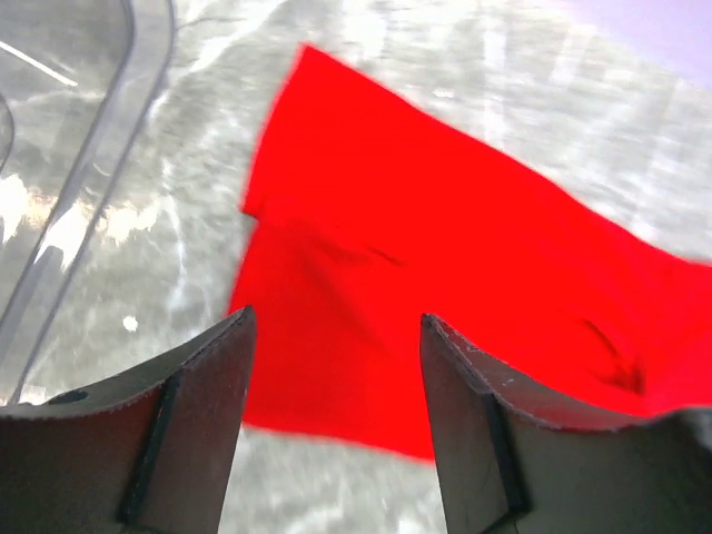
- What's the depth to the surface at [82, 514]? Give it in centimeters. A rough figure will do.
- About 6cm.
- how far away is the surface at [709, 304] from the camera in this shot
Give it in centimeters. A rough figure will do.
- About 43cm.
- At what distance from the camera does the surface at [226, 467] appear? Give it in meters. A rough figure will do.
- About 0.12m.
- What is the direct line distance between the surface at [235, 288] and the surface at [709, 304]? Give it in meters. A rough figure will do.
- About 0.46m.
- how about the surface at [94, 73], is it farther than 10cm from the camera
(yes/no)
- Yes.
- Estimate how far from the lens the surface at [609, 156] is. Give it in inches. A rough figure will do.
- About 15in.
